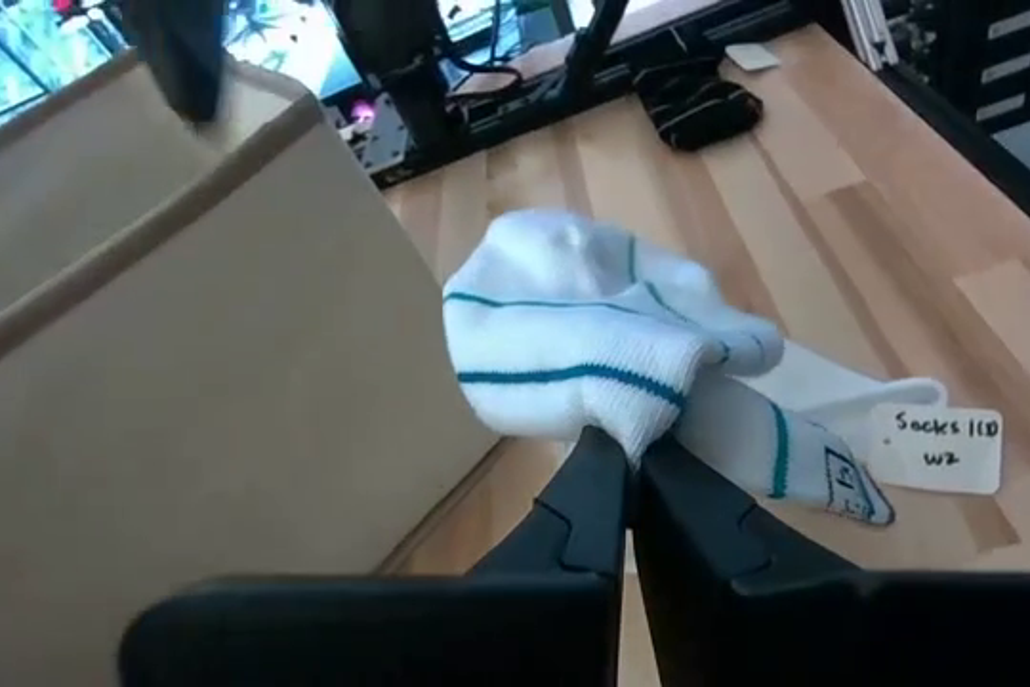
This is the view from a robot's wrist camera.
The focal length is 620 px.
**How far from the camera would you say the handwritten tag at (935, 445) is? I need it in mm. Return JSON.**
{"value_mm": 253}

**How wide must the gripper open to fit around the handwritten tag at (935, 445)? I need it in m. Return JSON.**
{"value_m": 0.03}

